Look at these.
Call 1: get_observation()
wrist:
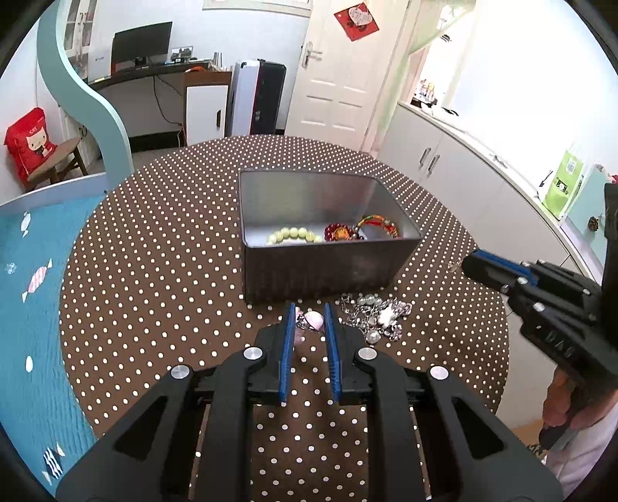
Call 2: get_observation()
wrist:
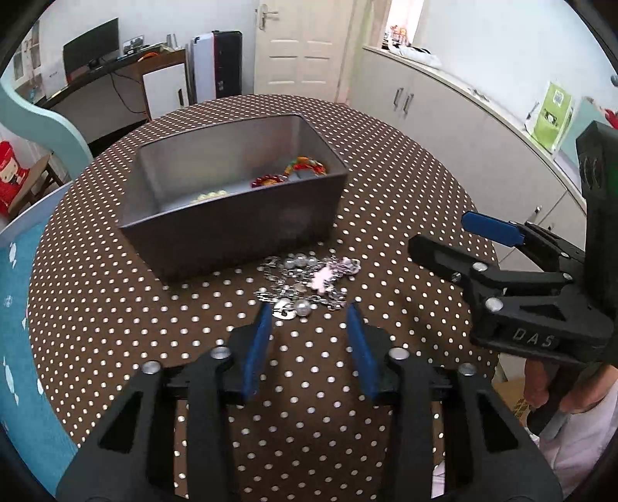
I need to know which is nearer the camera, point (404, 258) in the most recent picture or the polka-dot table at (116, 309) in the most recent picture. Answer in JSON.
{"estimate": "polka-dot table at (116, 309) in the most recent picture"}
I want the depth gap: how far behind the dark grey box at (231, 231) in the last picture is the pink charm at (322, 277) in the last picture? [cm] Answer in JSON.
{"estimate_cm": 2.4}
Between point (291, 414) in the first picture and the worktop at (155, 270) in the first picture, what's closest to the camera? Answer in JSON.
{"estimate": "point (291, 414) in the first picture"}
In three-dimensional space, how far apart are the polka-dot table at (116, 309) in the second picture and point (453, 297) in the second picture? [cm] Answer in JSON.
{"estimate_cm": 27.3}
